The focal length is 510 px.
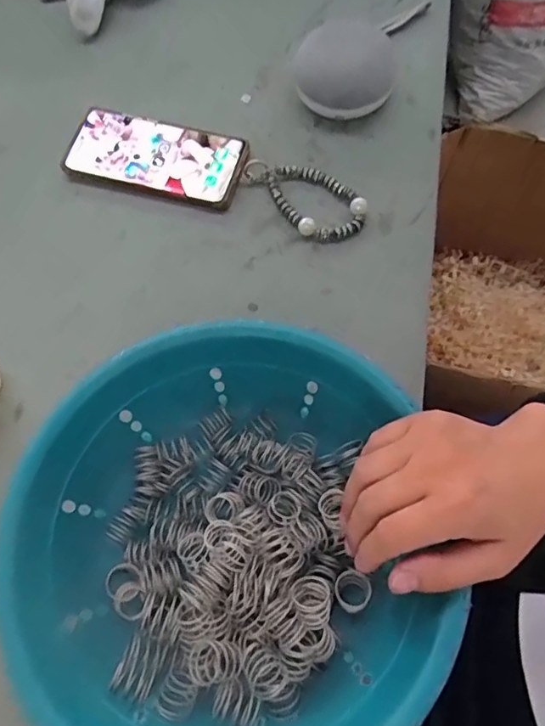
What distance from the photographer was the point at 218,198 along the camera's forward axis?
48.2 centimetres

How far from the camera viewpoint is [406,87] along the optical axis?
0.519 m

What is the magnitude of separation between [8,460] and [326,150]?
0.397 meters

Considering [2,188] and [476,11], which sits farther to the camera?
[476,11]

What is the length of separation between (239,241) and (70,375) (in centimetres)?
19.2

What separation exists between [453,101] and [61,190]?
3.584 ft

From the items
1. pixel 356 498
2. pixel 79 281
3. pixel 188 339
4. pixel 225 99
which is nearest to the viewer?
pixel 356 498

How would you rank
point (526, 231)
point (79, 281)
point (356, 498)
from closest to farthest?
point (356, 498) < point (79, 281) < point (526, 231)

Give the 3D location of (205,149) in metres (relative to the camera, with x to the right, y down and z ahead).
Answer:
(-0.063, -0.203, 0.495)

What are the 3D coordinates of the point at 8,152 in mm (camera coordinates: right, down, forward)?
(-258, -206, 508)

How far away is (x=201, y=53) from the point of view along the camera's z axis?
1.836 ft

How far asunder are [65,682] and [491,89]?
136.9cm

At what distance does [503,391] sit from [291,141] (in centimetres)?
45.2

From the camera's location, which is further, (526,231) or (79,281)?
(526,231)

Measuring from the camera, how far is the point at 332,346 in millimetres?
338

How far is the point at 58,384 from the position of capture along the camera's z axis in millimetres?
434

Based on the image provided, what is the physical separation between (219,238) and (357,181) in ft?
0.463

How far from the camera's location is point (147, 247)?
47.4 cm

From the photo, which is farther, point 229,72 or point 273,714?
point 229,72

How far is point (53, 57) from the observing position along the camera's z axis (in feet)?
1.828

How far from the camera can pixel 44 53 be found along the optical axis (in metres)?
0.559

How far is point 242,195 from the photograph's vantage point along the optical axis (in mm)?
490

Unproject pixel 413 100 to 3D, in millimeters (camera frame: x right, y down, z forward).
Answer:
(141, -262, 521)
